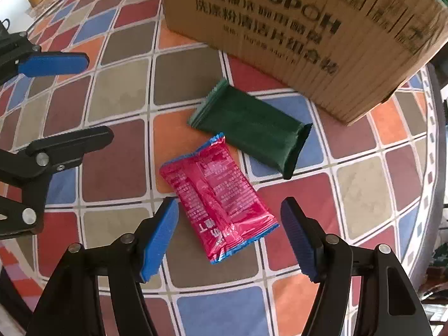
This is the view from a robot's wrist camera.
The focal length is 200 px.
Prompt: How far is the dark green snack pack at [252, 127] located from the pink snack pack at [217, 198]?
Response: ~2.3 inches.

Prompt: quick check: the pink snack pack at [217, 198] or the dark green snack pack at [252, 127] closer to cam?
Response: The pink snack pack.

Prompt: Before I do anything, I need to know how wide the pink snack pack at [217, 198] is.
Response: ~1.9 inches.

